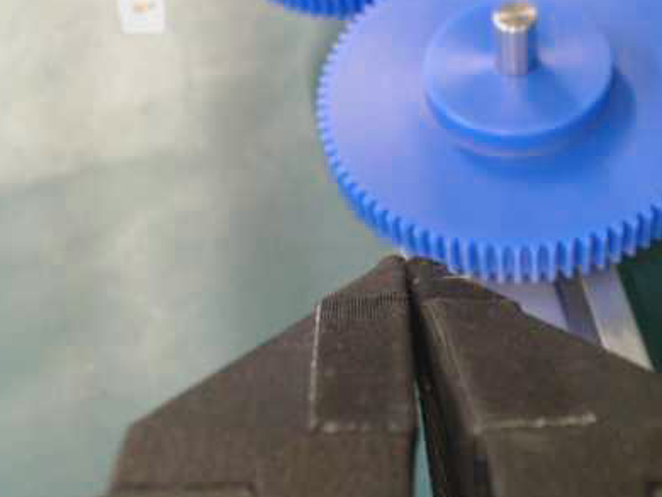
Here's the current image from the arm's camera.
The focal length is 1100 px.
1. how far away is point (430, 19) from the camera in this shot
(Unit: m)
0.349
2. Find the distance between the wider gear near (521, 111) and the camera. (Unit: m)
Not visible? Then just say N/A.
0.311
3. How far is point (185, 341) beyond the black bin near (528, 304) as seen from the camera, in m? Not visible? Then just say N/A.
N/A
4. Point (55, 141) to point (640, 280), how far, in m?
0.221
